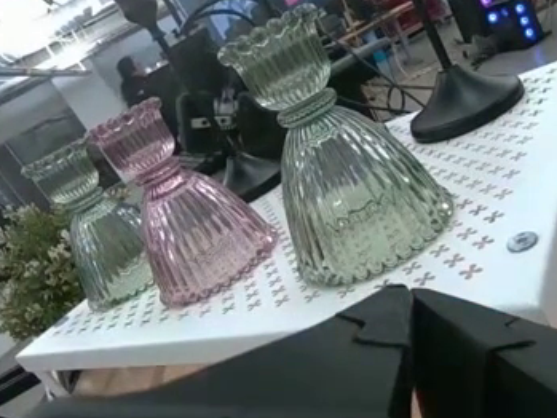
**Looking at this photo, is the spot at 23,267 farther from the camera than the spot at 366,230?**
Yes.

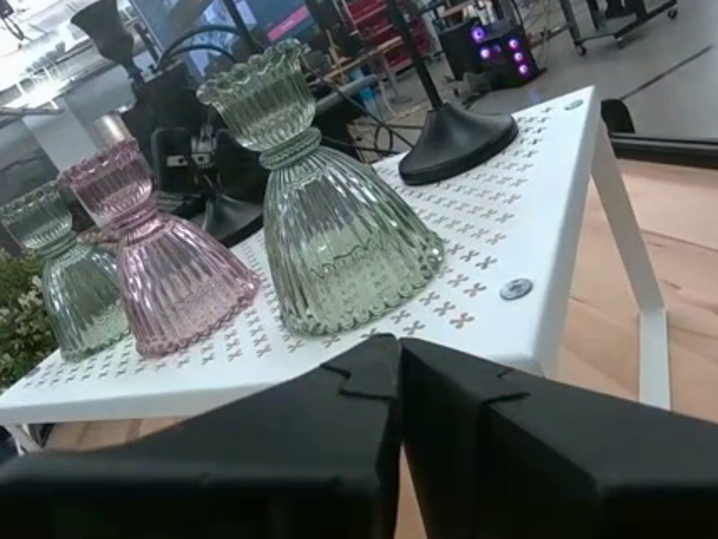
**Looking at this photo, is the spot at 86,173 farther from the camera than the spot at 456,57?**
No.

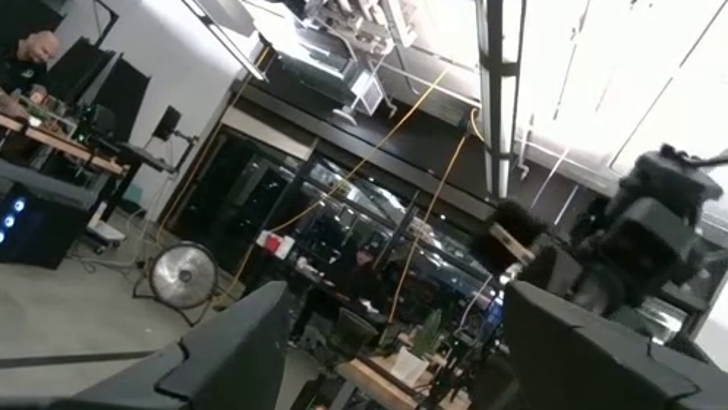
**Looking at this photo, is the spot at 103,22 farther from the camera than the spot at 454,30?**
Yes.

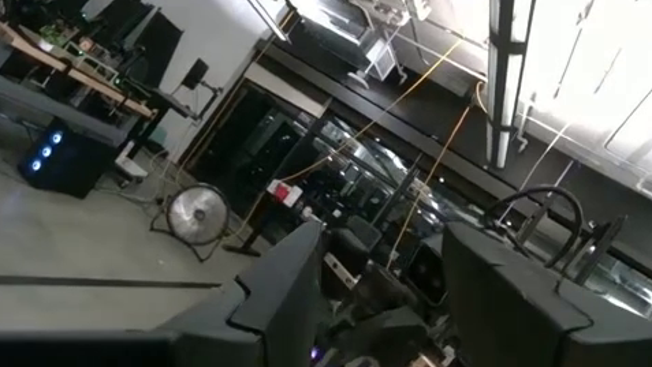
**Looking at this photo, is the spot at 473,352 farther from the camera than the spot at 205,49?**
No.

